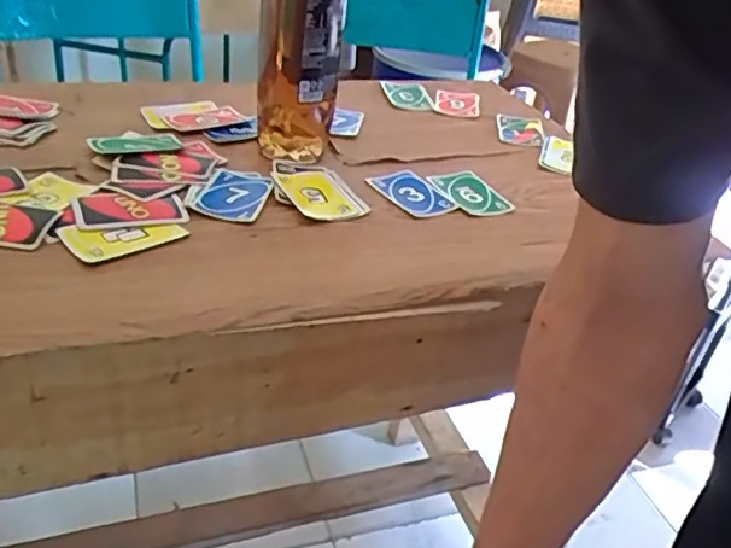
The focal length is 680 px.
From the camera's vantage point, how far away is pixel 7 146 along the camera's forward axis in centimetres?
63.3

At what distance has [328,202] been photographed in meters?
0.623

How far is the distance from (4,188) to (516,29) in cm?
225.9

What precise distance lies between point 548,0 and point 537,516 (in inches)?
93.96

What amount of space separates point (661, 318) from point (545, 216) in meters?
0.316

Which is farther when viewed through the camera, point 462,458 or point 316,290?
point 462,458

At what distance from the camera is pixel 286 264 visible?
52.7 cm

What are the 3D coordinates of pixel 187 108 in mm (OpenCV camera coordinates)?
(-200, -186, 768)

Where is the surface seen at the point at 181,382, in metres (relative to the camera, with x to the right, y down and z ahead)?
(-0.133, 0.078, 0.493)

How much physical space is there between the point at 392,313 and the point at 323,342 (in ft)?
0.188

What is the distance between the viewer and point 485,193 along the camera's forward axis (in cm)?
67.7

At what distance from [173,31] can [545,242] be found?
1.314 m

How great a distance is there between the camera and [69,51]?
177.5 centimetres

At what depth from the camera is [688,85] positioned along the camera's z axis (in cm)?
26.0

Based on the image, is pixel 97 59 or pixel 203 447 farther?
pixel 97 59

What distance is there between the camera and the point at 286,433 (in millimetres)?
564

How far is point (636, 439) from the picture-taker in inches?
14.88

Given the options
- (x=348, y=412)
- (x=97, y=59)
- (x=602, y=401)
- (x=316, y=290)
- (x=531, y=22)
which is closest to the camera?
(x=602, y=401)

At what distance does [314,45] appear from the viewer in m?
0.623

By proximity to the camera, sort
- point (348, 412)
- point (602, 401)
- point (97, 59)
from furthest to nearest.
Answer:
point (97, 59) → point (348, 412) → point (602, 401)

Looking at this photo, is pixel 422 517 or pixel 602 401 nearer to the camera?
pixel 602 401

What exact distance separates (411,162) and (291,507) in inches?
20.82

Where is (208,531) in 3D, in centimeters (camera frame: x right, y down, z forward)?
(-21.1, 34.5, 91.4)
